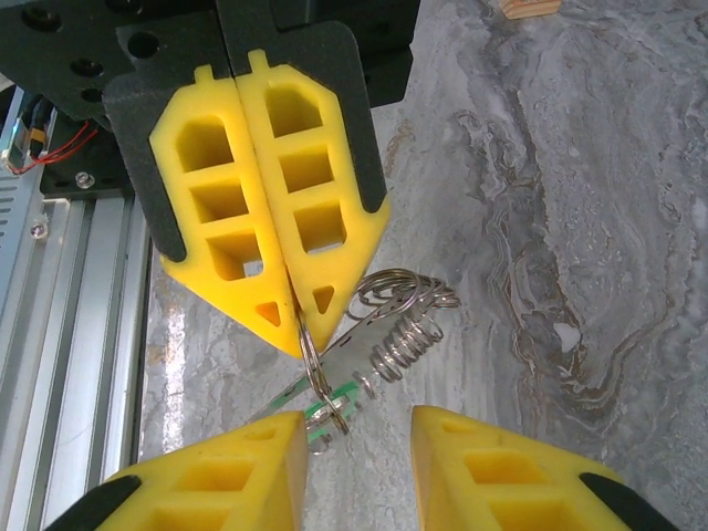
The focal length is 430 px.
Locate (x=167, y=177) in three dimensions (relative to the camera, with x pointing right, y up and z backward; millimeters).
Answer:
(-38, 18, -88)

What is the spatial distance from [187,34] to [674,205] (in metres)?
0.415

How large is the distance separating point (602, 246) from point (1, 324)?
0.445 metres

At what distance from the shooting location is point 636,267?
33.6 cm

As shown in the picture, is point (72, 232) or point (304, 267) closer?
point (304, 267)

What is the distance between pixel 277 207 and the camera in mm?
91

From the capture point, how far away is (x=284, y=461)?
7.0 centimetres

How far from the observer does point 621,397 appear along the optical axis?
0.288m

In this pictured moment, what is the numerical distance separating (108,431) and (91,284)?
106 millimetres

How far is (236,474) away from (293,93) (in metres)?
0.073

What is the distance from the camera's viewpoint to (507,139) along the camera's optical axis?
15.42 inches

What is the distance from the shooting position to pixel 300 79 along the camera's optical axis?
8.8 cm

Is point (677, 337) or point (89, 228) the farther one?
point (89, 228)

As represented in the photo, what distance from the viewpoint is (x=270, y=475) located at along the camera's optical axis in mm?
65

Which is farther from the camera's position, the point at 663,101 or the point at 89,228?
the point at 663,101

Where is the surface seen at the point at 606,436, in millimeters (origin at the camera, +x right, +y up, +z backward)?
(162, -110, -276)

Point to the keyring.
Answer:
[401,332]

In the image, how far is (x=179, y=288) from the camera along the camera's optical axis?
0.309 meters
